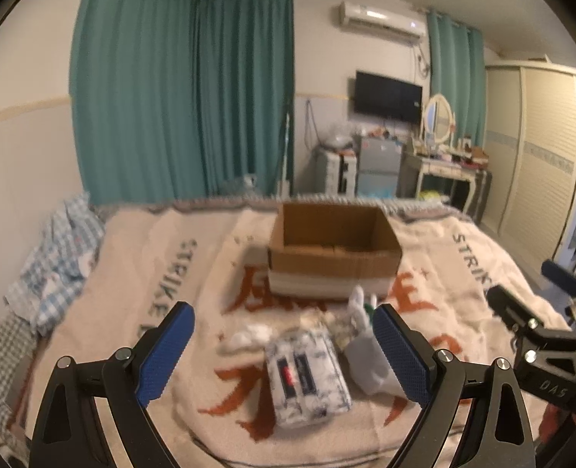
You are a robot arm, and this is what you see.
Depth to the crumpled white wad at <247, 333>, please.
0.3 metres
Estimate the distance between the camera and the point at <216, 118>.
2.0 metres
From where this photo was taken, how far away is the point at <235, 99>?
2.0 metres
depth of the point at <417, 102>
1.8 metres
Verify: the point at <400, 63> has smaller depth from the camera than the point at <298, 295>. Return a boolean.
false
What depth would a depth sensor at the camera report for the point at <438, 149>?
1.9 metres
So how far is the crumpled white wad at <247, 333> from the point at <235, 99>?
2.2 metres
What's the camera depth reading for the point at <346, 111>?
2.0 metres
